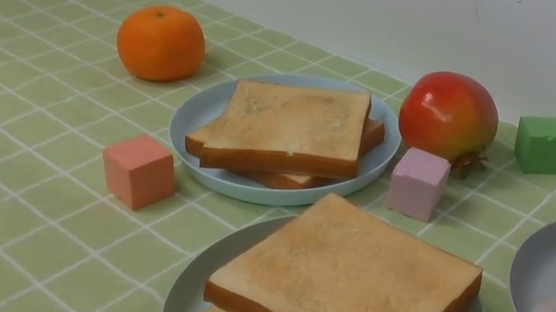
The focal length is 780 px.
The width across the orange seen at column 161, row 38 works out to 7.8 centimetres.
